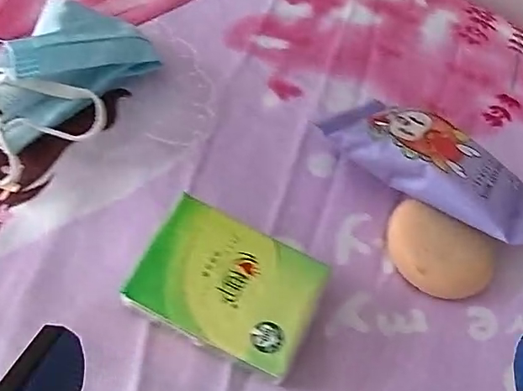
Operator: Rotate the picture 270 degrees clockwise. Does the green tissue pack end up above or below the blue face mask?
Robot: above
Operator: After a horizontal mirror of the image, is the green tissue pack found to the right or left of the purple snack packet @ column 429, row 170?
Robot: right
Operator: When passing the round peach-coloured sponge puff over to the blue face mask, does the object travel leftward in the photo?
Robot: yes
Operator: Looking at this photo directly, which side of the picture is the round peach-coloured sponge puff on, left or right?
Robot: right
Operator: Hooking the purple snack packet @ column 429, row 170 and towing it leftward across the picture would take it which way, away from the centre or toward the centre?
Robot: toward the centre
